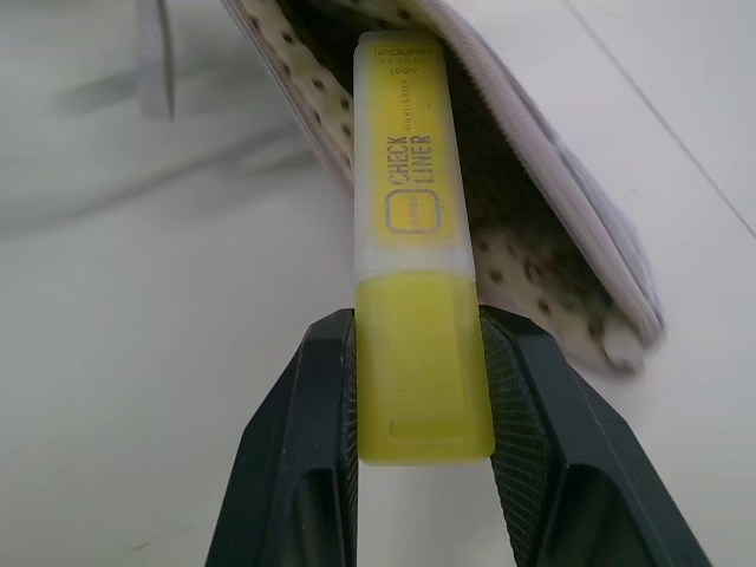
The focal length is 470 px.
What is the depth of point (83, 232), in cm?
15.9
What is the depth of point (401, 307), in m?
0.090
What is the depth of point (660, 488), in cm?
5.7
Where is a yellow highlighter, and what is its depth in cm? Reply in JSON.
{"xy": [423, 406], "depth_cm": 8.1}
